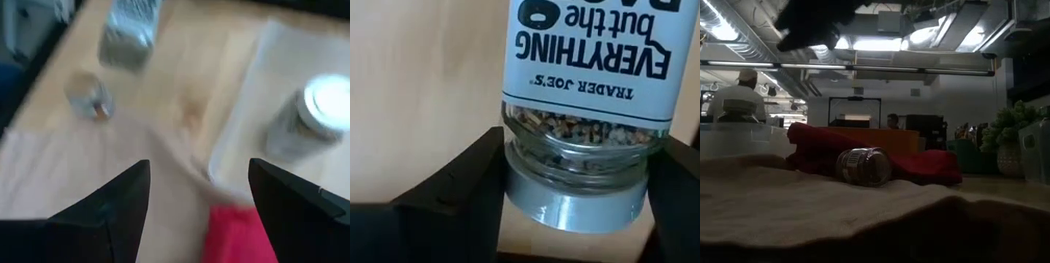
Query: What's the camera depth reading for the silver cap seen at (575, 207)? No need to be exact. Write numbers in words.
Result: eighty-six millimetres
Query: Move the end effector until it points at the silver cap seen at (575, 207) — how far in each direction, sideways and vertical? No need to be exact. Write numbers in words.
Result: right one millimetre and down three millimetres
